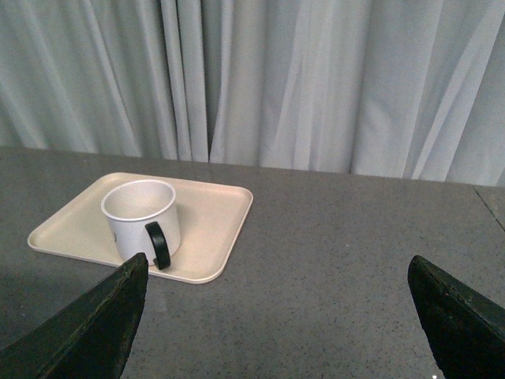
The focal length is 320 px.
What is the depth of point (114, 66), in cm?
60.9
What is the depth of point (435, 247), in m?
0.45
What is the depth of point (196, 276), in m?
0.41
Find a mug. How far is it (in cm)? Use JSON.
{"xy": [139, 208], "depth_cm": 46.3}
